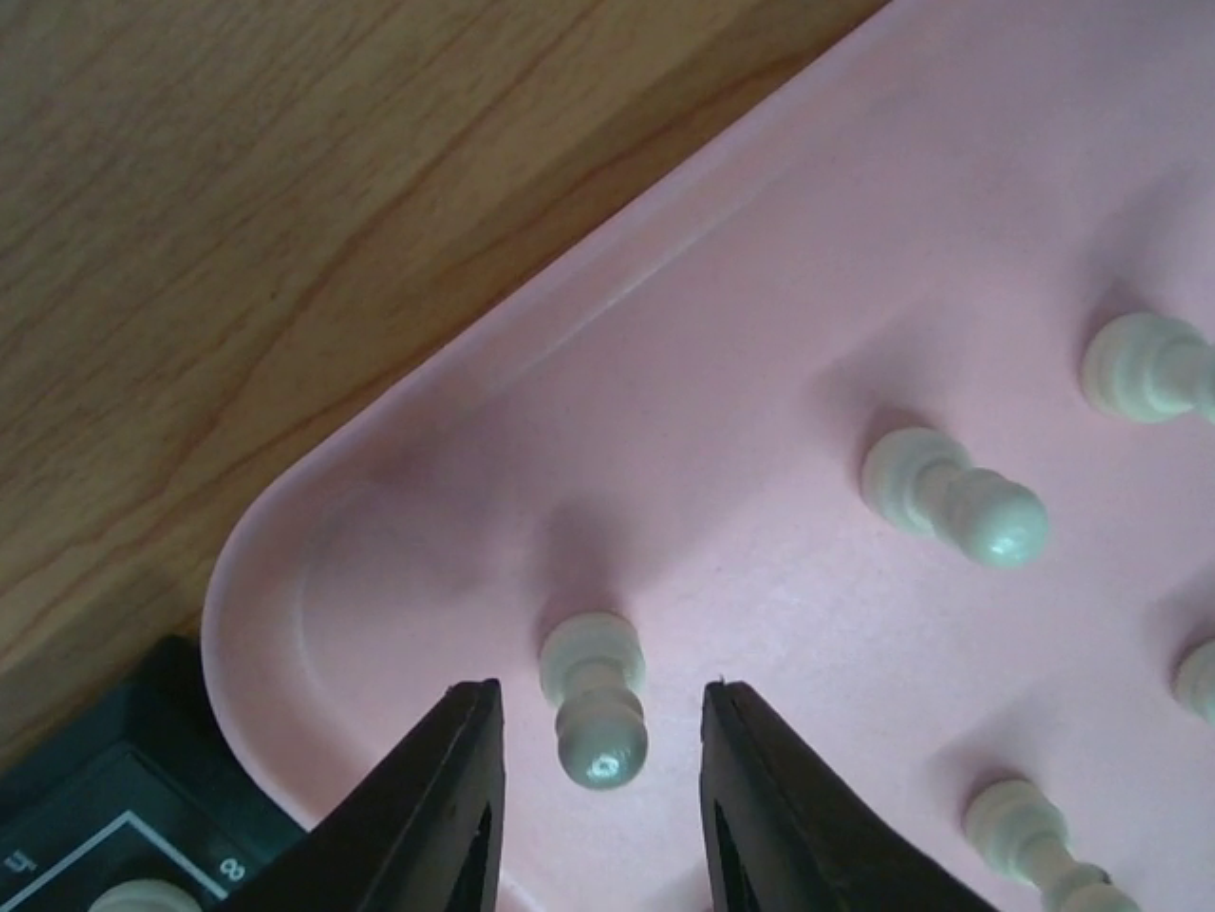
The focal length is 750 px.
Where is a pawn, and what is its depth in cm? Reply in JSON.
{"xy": [921, 483], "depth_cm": 10.4}
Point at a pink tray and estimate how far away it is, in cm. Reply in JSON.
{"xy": [914, 232], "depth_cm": 10.7}
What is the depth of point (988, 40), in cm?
10.1
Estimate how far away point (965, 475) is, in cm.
9.7
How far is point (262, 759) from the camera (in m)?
0.105
